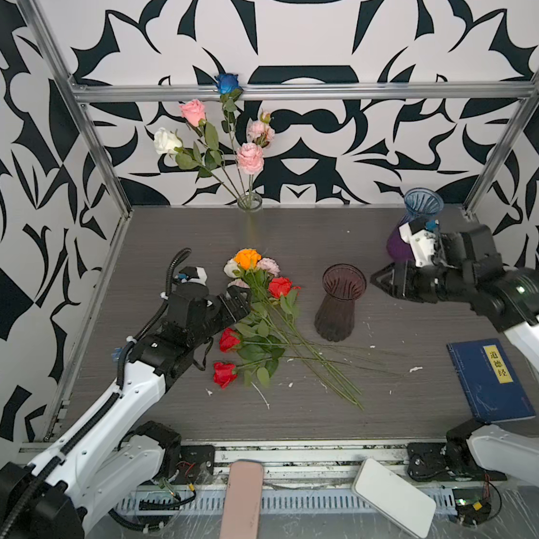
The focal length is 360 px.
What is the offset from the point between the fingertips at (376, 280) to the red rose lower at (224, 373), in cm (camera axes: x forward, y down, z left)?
13.3, 22.8, 31.7
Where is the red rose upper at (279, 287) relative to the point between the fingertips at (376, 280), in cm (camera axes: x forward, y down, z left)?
27.2, 4.6, 19.0
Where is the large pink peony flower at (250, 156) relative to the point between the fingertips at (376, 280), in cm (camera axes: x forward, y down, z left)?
17.6, -28.2, 26.1
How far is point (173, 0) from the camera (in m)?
0.81
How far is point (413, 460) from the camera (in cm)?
75.1
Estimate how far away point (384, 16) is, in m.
0.83
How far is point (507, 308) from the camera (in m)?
0.46
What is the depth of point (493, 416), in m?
0.81
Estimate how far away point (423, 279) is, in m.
0.59
